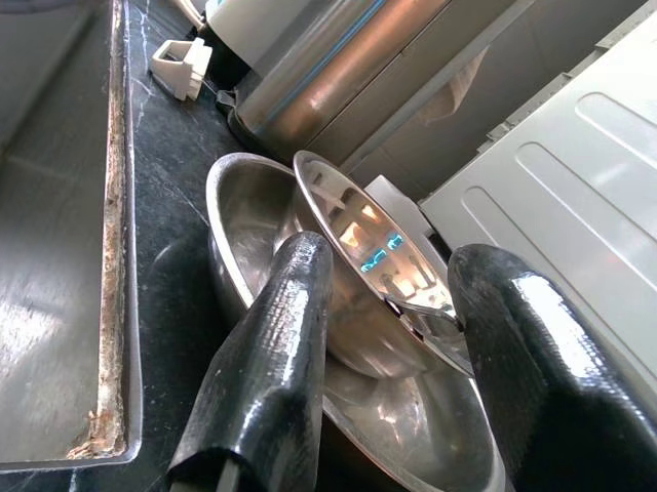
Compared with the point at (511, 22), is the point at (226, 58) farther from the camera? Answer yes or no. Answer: Yes
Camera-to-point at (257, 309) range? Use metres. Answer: 0.068 metres
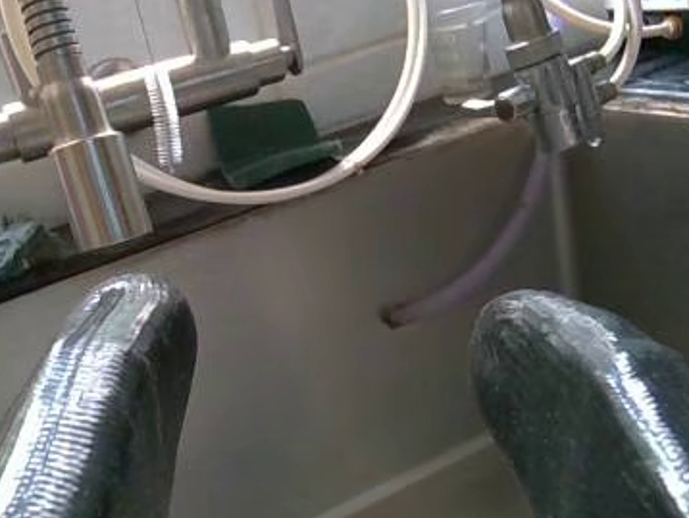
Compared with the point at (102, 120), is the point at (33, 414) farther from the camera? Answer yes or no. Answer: No
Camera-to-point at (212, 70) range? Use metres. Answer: 0.413 metres
